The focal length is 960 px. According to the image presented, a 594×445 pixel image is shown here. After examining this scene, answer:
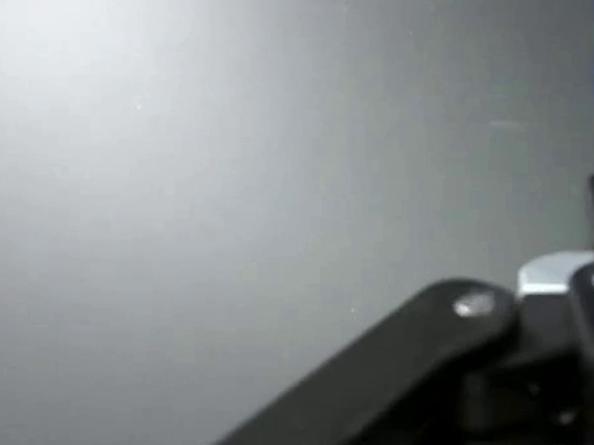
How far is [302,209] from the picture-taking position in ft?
1.102

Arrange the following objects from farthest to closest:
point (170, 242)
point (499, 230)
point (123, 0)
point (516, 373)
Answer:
point (123, 0) > point (170, 242) > point (499, 230) > point (516, 373)

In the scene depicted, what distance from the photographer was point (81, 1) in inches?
15.73

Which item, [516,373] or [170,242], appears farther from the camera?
[170,242]

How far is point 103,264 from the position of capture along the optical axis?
34.1 centimetres

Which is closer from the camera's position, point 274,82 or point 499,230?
point 499,230

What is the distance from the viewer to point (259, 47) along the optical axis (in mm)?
373

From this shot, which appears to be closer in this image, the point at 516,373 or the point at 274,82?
the point at 516,373

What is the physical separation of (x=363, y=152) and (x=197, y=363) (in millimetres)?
89

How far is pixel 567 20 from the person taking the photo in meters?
0.352

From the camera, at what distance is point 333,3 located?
37.6 cm

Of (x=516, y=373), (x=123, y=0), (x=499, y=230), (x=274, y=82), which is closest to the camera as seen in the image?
(x=516, y=373)

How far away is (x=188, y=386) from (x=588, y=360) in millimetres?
224

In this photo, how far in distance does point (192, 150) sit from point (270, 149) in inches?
1.10

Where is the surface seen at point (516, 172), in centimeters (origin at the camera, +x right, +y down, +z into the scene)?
(7.5, -1.7, 32.6)

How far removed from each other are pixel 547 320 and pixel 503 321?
0.011 m

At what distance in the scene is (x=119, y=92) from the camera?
375 mm

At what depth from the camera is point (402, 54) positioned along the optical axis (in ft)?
1.177

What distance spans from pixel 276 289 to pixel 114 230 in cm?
6.1

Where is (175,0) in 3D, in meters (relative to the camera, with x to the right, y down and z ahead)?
(-0.047, -0.088, 0.391)

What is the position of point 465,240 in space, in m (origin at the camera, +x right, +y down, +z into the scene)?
(0.056, 0.007, 0.318)

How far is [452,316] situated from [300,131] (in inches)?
9.41

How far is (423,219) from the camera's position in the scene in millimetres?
325
